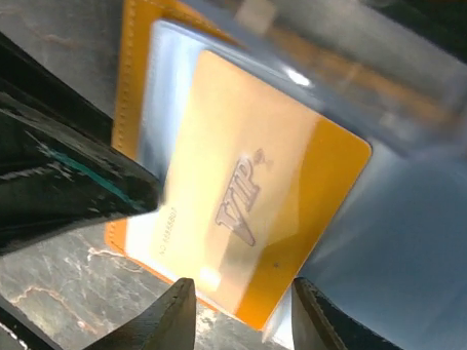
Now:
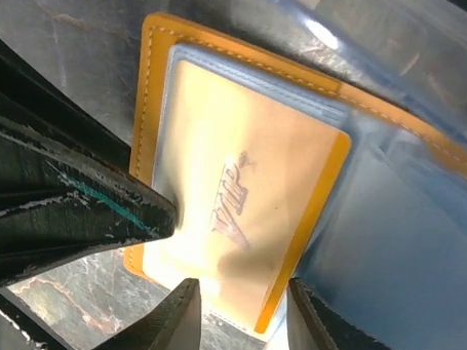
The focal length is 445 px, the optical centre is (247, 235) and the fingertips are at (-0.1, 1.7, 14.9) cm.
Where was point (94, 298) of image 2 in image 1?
[88, 303]
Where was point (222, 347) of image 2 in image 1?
[209, 344]
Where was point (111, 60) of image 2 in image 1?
[96, 75]
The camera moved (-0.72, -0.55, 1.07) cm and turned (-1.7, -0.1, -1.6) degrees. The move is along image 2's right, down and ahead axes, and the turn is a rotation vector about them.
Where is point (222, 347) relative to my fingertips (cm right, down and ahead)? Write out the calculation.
Match in image 1: (209, 344)
Lens distortion: small
With the camera's turn undone = (209, 344) rotated by (1.7, 0.1, 1.6) degrees = (207, 329)
Disparity in y = 329 - 347 = -18 px
Pixels from centre = 329 - 235 = 94 px
Depth = (focal length * move down - pixels from centre * move ahead) / disparity = (445 * (-0.55) - 94 * 1.07) / (-18) = (-244.75 - 100.58) / (-18) = -345.33 / (-18) = 19.2 cm
Right of the camera = (x - centre x) * depth / focal length = (222 - 247) * 19.2 / 445 = -1.1 cm
Down from the camera = (y - centre y) * depth / focal length = (347 - 235) * 19.2 / 445 = 4.8 cm
From the fingertips = (right, down, depth) - fingertips = (-1.1, 4.8, 19.2) - (-0.1, 1.7, 14.9) = (-1.0, 3.1, 4.3) cm
Is that point where the fingertips would close? no
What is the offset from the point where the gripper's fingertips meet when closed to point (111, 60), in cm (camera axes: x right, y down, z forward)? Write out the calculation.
Match in image 1: (96, 75)
Lens distortion: small
With the camera's turn undone = (96, 75) rotated by (1.7, 0.1, 1.6) degrees = (100, 56)
Disparity in x = 100 - 111 = -11 px
Pixels from centre = 100 - 247 = -147 px
Depth = (focal length * move right - pixels from centre * move ahead) / disparity = (445 * (-0.72) - (-147) * 1.07) / (-11) = (-320.4 - (-157.29)) / (-11) = -163.11 / (-11) = 14.8 cm
Right of the camera = (x - centre x) * depth / focal length = (111 - 247) * 14.8 / 445 = -4.5 cm
Down from the camera = (y - centre y) * depth / focal length = (60 - 235) * 14.8 / 445 = -5.8 cm
From the fingertips = (right, down, depth) - fingertips = (-4.5, -5.8, 14.8) - (-0.1, 1.7, 14.9) = (-4.4, -7.5, -0.1) cm
Is that point where the fingertips would close? no
